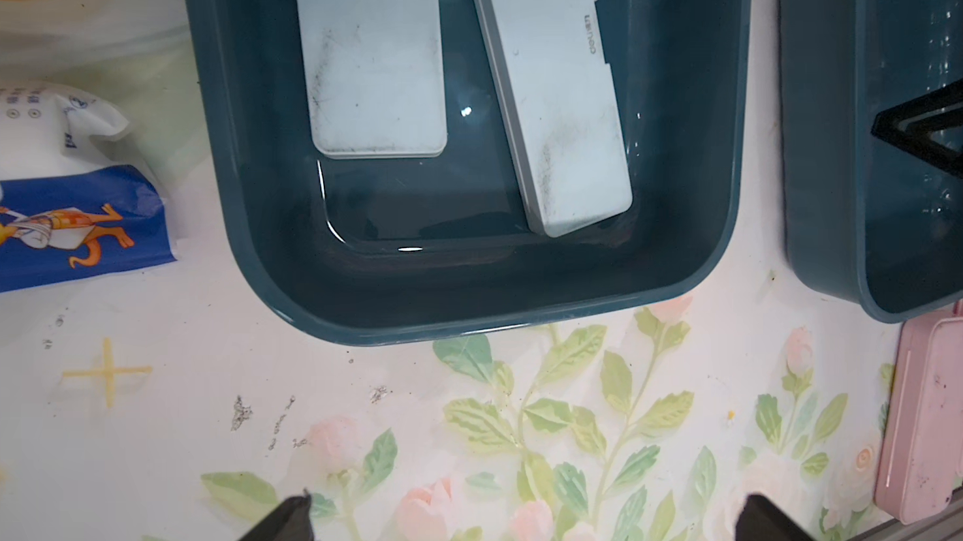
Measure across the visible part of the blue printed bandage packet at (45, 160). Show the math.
Physical size ≈ 7.5 cm
Opposite edges: (45, 83), (45, 283)
Size in the image = 283 - 83 = 200 px
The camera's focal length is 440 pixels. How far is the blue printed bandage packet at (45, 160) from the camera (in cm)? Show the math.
Distance = focal length · physical size / size in the image = 440 · 7.5 / 200 = 16.5 cm
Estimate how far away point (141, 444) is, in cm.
21.7
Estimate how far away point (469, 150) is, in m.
0.254
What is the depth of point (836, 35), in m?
0.285
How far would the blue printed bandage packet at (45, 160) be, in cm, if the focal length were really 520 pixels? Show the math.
Distance = focal length · physical size / size in the image = 520 · 7.5 / 200 = 19.5 cm
